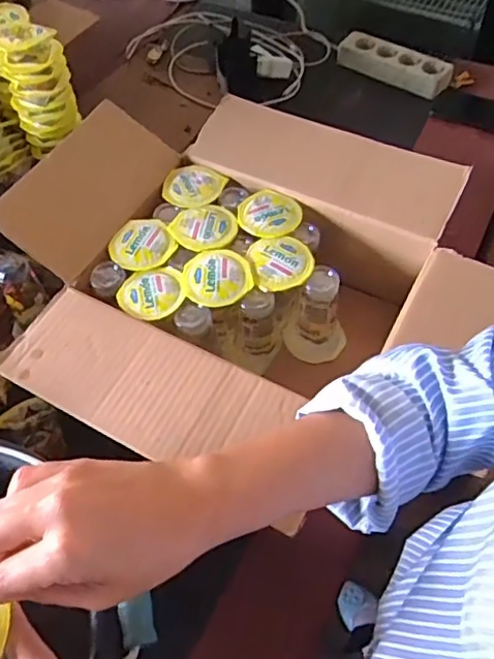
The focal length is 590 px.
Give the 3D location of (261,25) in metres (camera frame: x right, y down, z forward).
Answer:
(0.029, -0.598, 1.131)

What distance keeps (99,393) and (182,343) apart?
0.308 ft

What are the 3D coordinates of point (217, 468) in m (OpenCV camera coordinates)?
(-0.016, 0.073, 0.316)

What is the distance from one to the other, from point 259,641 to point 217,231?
43.8cm

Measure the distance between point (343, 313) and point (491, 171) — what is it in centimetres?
40.6

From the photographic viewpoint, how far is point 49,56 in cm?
66.3

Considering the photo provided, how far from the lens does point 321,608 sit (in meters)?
0.641

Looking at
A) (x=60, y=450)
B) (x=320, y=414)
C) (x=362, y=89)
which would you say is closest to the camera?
(x=320, y=414)

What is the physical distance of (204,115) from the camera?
0.996m

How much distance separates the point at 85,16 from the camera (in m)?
0.927

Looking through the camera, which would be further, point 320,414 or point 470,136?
point 470,136

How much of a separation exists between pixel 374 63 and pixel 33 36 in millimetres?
633

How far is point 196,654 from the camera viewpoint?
0.604 m

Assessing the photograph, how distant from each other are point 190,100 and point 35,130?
0.376 metres

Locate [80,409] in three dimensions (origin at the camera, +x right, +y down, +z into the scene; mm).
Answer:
(-159, 76, 556)

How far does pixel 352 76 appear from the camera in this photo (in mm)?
1067

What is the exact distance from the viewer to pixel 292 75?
3.408ft

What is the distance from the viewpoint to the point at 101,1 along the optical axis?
1.225 metres

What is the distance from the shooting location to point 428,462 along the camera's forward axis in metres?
0.357

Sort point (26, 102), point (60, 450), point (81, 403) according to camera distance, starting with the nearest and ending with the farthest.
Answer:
point (81, 403) → point (60, 450) → point (26, 102)

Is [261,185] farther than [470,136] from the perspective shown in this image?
No

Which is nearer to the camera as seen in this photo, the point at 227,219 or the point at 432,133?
the point at 227,219

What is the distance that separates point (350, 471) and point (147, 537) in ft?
0.404
